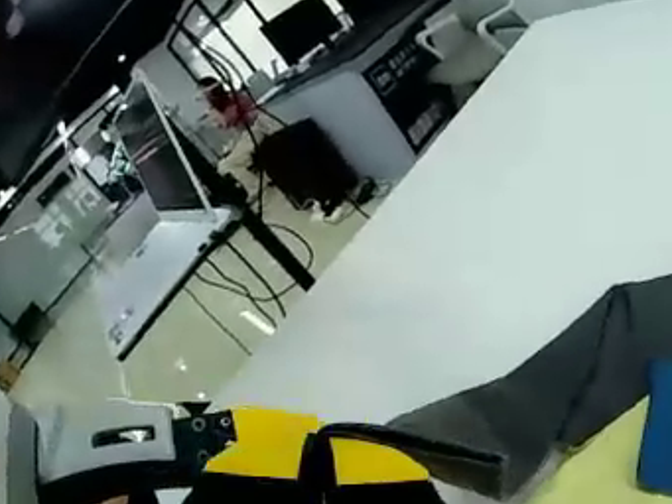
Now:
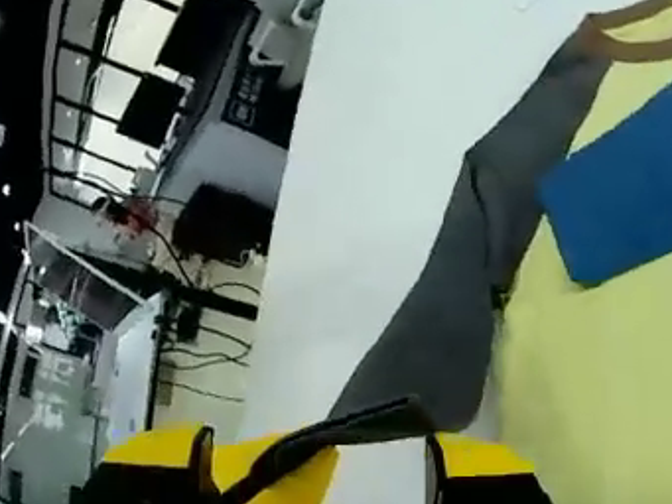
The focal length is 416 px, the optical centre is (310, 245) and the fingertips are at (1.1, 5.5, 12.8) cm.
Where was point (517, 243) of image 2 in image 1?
[610, 406]
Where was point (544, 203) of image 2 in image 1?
[653, 386]
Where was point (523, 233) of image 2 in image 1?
[620, 400]
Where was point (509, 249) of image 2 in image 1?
[601, 406]
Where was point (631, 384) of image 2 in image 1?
out of view
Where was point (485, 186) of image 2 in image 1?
[612, 329]
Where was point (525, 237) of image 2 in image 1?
[620, 405]
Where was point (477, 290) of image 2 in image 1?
[550, 420]
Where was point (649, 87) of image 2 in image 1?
out of view
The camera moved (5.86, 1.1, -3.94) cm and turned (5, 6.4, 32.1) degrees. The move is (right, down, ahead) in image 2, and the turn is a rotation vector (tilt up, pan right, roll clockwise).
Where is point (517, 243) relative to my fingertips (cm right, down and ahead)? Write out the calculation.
In image 1: (610, 406)
Lens distortion: too large to triangulate
Depth: about 25.5 cm
Right of the camera: about 13.9 cm
Down from the camera: about -0.1 cm
From the fingertips = (right, down, depth) - fingertips = (13.9, -0.1, 25.5) - (1.1, 5.5, 12.8) = (12.8, -5.6, 12.7) cm
If I closed now, would that point be between the fingertips? no
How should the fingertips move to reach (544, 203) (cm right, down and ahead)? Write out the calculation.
In image 1: (653, 386)
Lens distortion: too large to triangulate
Depth: about 24.4 cm
Right of the camera: about 15.5 cm
Down from the camera: about -2.8 cm
From the fingertips = (right, down, depth) - fingertips = (15.5, -2.8, 24.4) - (1.1, 5.5, 12.8) = (14.4, -8.3, 11.6) cm
If I closed now, would that point be between the fingertips? no
